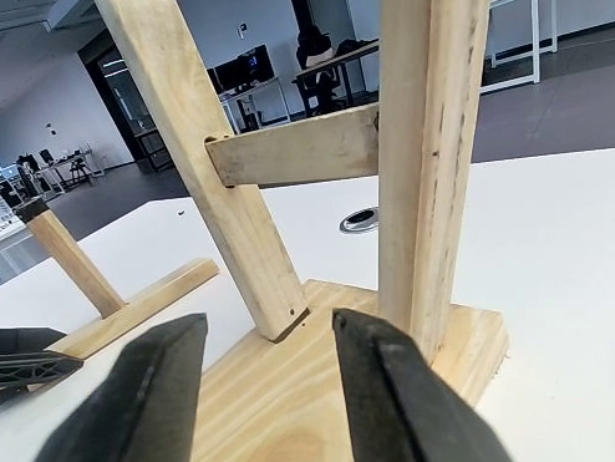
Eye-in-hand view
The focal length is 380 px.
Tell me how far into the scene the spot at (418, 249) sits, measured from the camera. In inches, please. Approx. 6.1 in
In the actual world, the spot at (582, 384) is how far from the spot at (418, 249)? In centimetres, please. Approx. 11.6 cm
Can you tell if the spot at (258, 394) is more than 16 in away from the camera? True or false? False
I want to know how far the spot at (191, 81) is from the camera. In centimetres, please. Approx. 21.6 cm
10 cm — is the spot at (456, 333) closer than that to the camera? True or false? False
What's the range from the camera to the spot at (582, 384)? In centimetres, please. Approx. 18.6 cm
